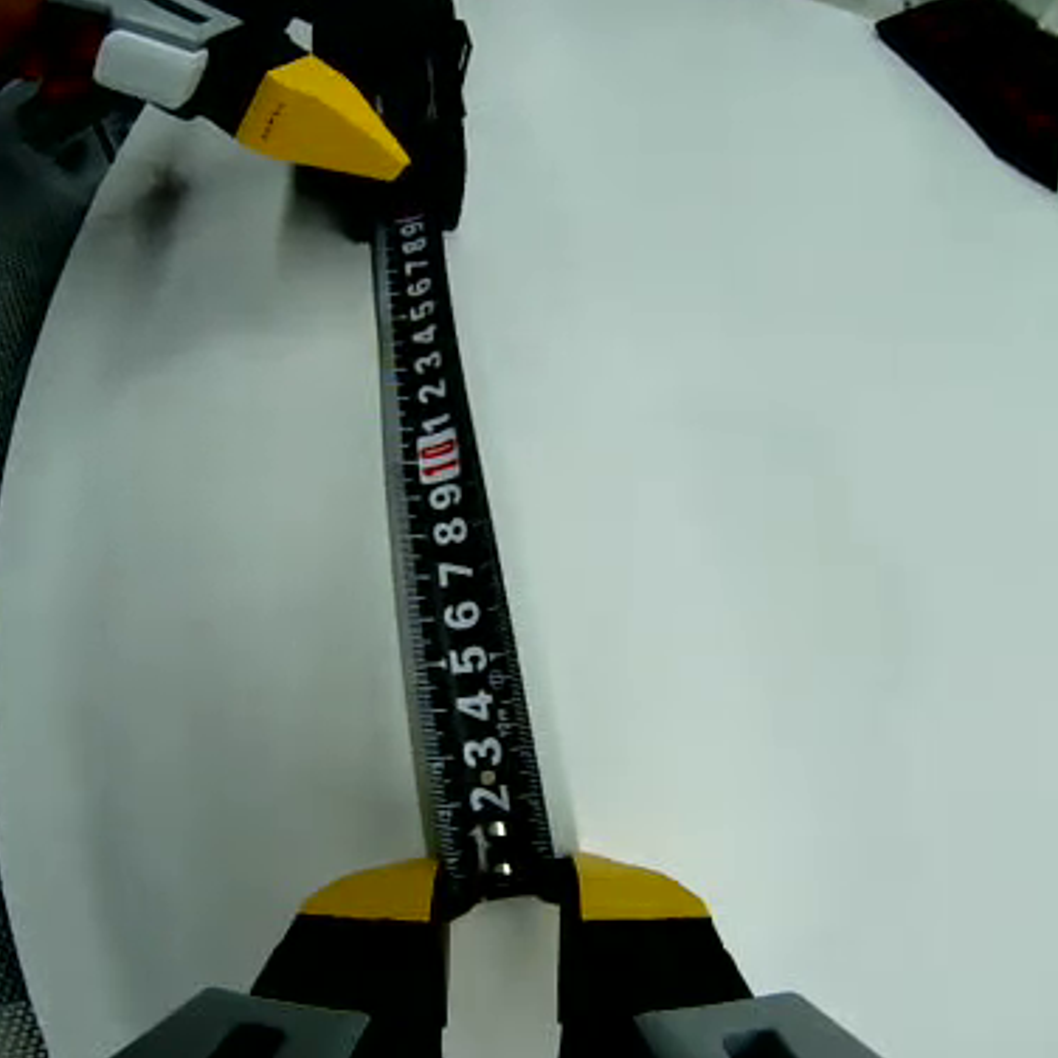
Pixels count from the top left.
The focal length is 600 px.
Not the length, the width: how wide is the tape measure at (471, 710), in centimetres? approx. 2.2cm
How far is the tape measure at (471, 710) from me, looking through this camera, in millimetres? approx. 115mm
